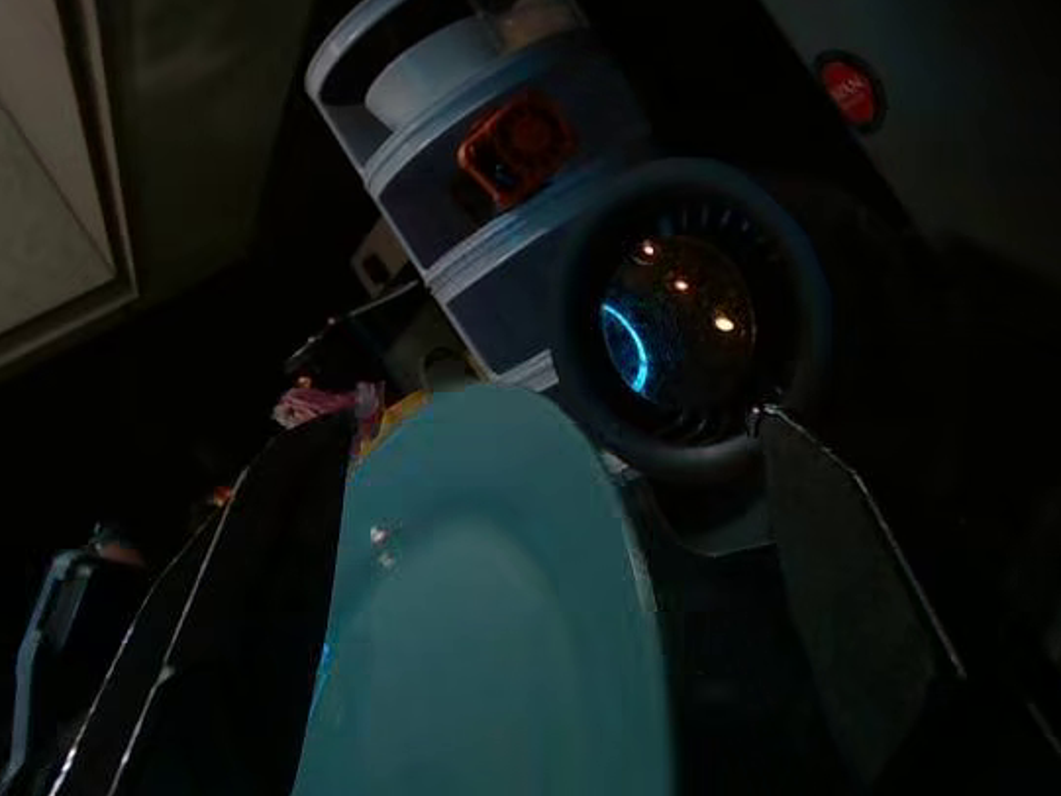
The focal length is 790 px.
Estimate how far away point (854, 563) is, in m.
0.08
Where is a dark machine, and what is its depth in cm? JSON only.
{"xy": [969, 77], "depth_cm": 37.3}
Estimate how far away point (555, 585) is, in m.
0.18
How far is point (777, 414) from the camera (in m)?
0.10
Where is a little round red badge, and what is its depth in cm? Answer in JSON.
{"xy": [848, 89], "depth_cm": 41.3}
